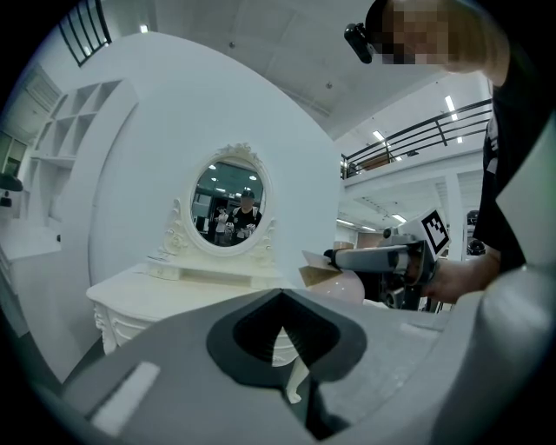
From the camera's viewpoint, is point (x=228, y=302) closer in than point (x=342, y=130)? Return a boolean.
True
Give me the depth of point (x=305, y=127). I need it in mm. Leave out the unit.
1008
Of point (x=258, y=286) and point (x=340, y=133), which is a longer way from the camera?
point (x=340, y=133)
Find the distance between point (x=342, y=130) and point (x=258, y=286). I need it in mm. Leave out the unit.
5116
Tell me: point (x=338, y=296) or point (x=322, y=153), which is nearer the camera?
point (x=338, y=296)
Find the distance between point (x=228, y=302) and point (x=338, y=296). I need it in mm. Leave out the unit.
118
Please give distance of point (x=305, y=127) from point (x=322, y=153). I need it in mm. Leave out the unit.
284
